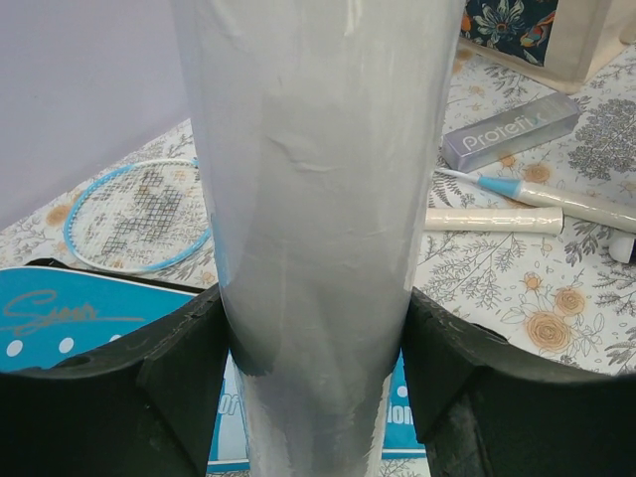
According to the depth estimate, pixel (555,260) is forty-two centimetres from the camera.
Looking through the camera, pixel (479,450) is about seven centimetres away.
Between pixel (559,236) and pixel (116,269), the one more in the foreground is pixel (559,236).
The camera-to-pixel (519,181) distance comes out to forty-five centimetres.
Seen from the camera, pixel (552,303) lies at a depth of thirty-nine centimetres.
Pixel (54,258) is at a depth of fifty-three centimetres.
